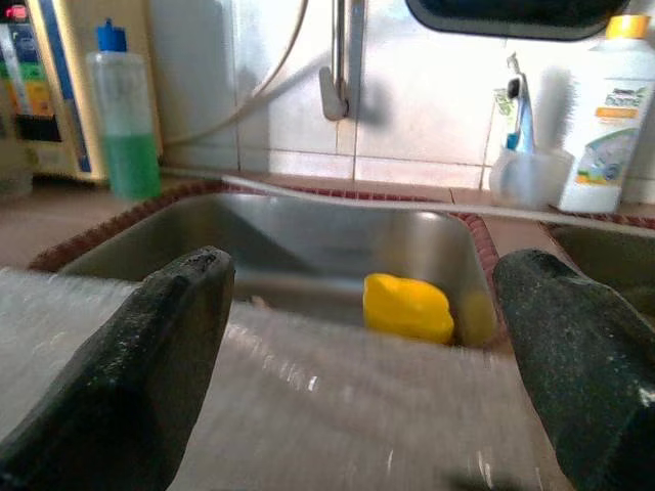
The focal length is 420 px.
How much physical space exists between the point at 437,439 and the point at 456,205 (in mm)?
387

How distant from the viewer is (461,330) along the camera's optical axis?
44.9 cm

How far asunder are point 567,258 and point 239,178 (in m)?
0.43

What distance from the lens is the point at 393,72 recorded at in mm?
577

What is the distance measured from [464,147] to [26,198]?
58.7 centimetres

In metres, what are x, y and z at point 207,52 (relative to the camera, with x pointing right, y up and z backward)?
(-0.178, 0.281, -0.609)

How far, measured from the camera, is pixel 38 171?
1.744 ft

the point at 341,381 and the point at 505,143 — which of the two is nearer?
the point at 341,381

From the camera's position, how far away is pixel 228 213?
1.959ft

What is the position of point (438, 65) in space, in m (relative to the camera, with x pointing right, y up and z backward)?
(0.155, 0.242, -0.565)

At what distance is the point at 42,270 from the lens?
0.35m

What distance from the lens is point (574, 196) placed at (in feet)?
1.70

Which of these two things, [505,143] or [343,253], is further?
[343,253]

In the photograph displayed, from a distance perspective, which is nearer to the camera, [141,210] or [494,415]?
[494,415]

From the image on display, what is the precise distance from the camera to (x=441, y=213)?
0.54 metres

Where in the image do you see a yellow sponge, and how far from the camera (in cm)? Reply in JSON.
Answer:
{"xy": [408, 308], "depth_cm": 51.7}

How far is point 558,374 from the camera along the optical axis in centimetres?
7.5

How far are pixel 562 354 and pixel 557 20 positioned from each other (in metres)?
0.56
